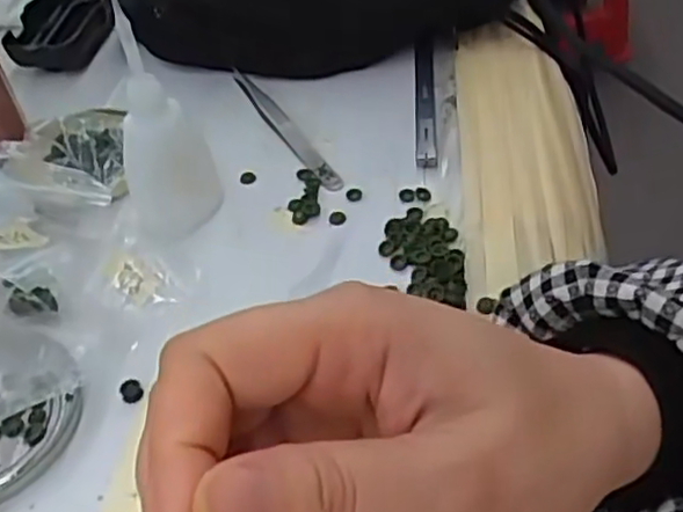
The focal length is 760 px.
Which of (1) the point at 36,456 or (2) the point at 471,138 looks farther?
(2) the point at 471,138

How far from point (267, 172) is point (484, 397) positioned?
10.30 inches

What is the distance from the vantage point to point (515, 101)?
432 millimetres

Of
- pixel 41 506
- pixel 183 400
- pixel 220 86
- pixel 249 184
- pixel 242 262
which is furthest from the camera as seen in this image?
pixel 220 86

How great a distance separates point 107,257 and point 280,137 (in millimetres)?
117

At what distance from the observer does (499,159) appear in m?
0.383

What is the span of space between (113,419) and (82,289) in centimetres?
7.7

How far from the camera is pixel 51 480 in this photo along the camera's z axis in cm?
29.5

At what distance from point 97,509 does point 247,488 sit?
6.44 inches

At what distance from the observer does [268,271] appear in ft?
1.160

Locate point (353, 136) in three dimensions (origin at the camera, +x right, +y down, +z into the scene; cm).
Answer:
(0.7, -6.7, 41.6)

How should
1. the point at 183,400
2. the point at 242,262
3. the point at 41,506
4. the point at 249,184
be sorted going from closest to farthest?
the point at 183,400, the point at 41,506, the point at 242,262, the point at 249,184

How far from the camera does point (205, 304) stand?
33.7cm

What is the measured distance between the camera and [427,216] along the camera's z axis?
370 mm

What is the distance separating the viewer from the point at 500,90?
438mm

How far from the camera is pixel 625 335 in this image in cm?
23.5

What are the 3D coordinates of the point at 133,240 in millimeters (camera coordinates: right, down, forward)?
(-102, -8, 376)

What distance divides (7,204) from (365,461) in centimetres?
27.2

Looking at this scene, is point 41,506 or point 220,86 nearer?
point 41,506

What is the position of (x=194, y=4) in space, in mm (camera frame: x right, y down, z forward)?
(-87, -150, 446)

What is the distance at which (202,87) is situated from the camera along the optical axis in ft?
1.558

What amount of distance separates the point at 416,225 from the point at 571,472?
201mm

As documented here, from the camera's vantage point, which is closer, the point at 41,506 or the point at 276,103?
the point at 41,506
